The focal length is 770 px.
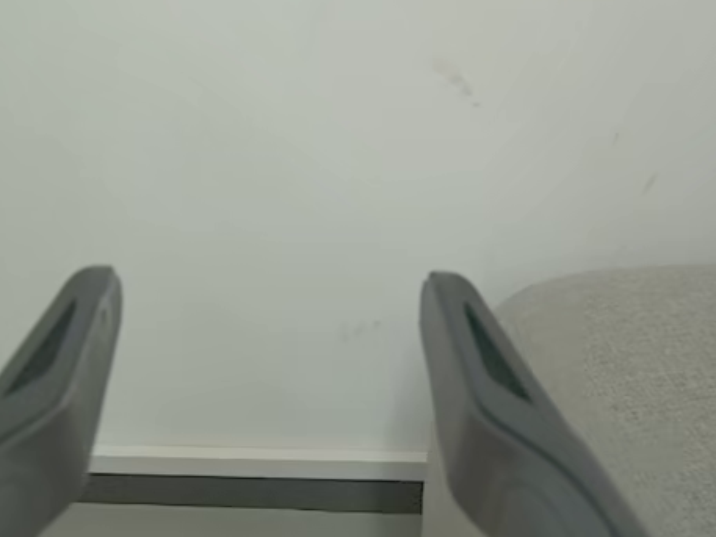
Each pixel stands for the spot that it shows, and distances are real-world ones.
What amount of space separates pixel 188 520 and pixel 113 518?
0.248ft

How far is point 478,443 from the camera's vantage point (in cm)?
8.3

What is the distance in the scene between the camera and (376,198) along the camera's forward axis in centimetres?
62.1

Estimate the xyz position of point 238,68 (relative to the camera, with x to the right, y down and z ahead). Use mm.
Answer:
(-93, -155, 570)

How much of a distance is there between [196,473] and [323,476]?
0.405ft

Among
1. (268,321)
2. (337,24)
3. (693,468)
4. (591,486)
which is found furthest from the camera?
(268,321)

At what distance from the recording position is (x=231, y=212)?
62.2 centimetres

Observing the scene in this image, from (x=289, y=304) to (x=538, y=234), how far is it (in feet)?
0.71

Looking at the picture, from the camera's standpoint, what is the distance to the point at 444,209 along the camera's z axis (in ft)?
2.06

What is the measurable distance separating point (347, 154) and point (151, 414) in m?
0.32

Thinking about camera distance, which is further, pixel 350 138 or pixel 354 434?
pixel 354 434

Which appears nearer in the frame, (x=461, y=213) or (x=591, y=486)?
(x=591, y=486)

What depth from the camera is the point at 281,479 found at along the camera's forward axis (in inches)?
29.27

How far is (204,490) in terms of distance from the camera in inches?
29.49

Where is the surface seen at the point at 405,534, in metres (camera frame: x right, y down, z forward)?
(0.042, 0.255, 0.745)

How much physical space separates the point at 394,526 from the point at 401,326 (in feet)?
0.71

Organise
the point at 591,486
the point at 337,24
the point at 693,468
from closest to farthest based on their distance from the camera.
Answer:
the point at 591,486
the point at 693,468
the point at 337,24

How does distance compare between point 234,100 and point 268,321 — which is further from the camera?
point 268,321

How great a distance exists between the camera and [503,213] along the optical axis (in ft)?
2.07

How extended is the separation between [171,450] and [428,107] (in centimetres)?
40.9

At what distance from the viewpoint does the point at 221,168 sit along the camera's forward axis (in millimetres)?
605

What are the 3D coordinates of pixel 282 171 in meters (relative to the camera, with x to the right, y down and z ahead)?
(-0.063, -0.080, 0.608)

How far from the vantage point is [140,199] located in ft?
2.02
